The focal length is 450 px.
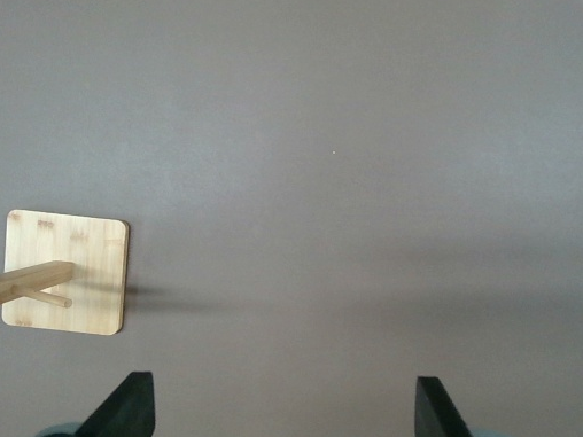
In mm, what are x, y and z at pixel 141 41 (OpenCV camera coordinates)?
(-201, -238, 615)

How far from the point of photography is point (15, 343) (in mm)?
635

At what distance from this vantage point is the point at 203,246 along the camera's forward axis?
623 mm

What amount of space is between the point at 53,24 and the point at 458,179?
58.9cm

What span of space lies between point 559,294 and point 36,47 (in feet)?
2.63

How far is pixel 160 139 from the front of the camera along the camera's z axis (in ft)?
2.03

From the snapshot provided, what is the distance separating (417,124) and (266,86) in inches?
8.36

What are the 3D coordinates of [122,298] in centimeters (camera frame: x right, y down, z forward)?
(-23.4, 11.2, 62.3)

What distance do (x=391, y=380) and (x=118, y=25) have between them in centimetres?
61.8

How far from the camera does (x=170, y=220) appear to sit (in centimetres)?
62.3

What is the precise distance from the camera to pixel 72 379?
0.64m

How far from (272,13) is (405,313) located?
0.45 meters

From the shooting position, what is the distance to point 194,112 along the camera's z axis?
2.023ft

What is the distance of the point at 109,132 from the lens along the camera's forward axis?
0.62 metres

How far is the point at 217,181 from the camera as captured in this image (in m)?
0.62

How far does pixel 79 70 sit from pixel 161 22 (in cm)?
12.8

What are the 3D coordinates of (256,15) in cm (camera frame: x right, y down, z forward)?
(-4.7, -27.4, 61.0)

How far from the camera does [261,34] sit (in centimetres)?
61.0
